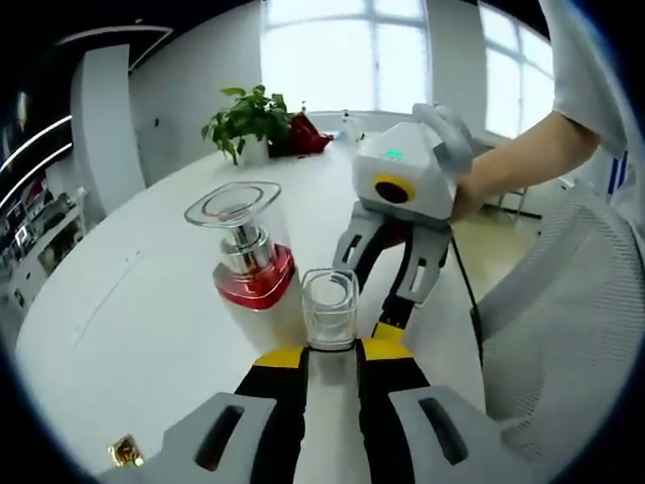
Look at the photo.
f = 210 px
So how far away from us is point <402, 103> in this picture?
177.3 cm
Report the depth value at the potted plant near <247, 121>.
64.0 cm
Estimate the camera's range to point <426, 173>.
10.9 cm
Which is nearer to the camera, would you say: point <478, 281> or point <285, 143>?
point <285, 143>
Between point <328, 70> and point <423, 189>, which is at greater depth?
point <328, 70>
